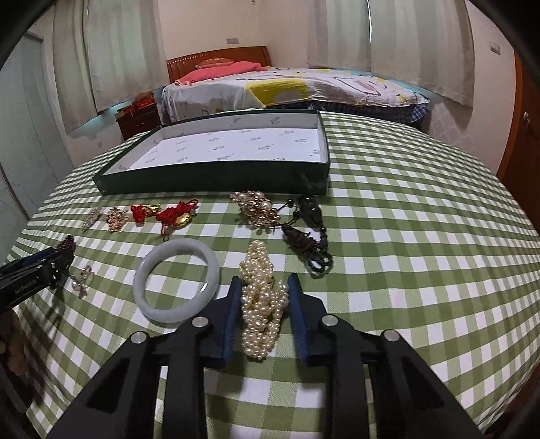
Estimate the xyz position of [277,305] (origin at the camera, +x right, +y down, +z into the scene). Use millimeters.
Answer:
(8, 42, 113)

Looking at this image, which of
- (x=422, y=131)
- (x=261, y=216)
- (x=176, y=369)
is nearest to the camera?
(x=176, y=369)

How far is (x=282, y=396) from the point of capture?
0.081 m

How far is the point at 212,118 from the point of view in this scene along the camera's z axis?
34.7 centimetres

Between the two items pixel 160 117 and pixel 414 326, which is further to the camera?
pixel 160 117

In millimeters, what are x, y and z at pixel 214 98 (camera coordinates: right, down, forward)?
(-194, -526, 678)

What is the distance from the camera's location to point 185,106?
1.102 meters

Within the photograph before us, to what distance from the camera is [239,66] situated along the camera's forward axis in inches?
66.02

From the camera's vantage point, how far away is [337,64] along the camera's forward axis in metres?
1.355

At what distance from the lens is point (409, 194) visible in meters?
0.187

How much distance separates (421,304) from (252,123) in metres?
0.366

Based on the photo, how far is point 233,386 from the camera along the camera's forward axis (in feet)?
0.285

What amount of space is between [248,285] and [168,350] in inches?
2.78

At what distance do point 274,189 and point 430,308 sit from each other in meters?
0.171

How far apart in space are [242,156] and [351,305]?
0.225 m

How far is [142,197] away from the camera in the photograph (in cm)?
22.7

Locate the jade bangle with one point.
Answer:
(176,280)

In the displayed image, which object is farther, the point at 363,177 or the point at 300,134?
the point at 300,134
